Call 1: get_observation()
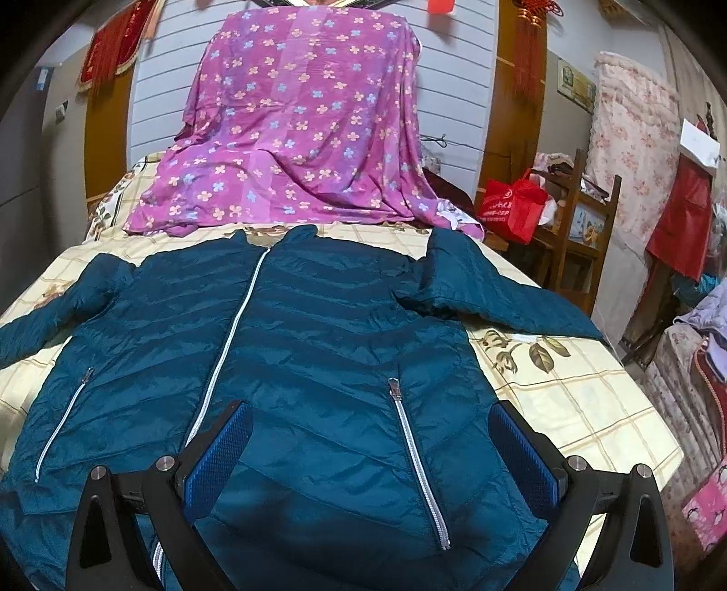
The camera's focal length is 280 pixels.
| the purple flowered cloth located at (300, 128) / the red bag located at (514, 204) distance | 947 millimeters |
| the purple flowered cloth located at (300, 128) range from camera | 877 millimeters |
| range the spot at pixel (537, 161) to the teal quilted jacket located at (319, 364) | 1402 millimeters |
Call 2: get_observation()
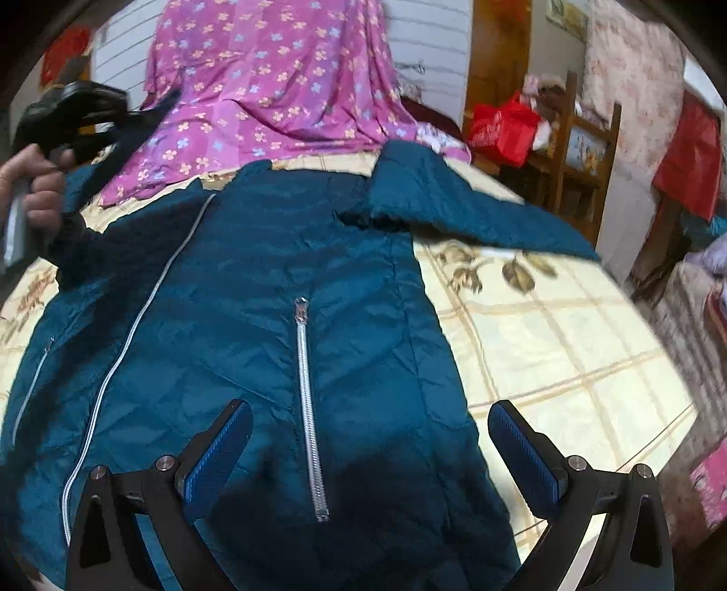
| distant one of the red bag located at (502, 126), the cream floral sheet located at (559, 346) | the red bag |
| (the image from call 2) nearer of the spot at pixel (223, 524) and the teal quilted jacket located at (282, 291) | the spot at pixel (223, 524) |
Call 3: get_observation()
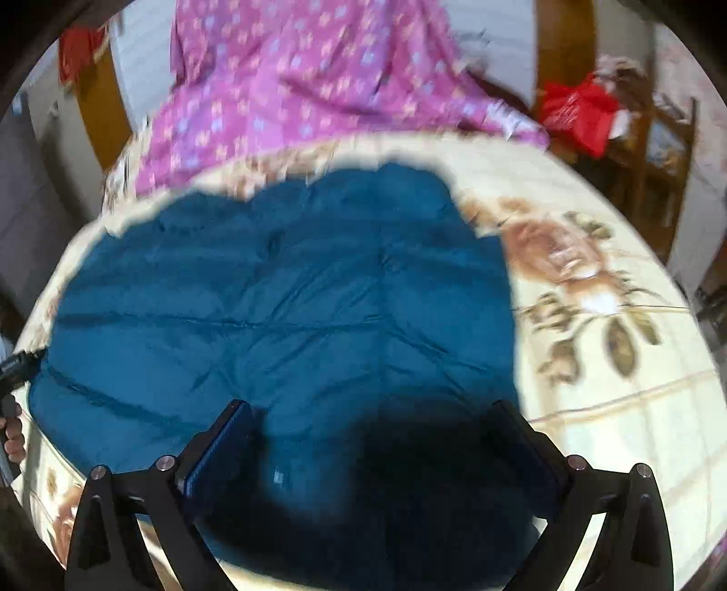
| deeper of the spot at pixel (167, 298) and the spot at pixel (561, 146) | the spot at pixel (561, 146) |
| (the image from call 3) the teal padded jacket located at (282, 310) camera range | 149 millimeters |
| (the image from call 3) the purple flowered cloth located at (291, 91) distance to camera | 654 millimeters |
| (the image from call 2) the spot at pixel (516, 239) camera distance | 334 millimeters |
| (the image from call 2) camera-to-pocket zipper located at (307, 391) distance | 173 millimeters |
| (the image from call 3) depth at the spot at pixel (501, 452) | 89 millimeters |
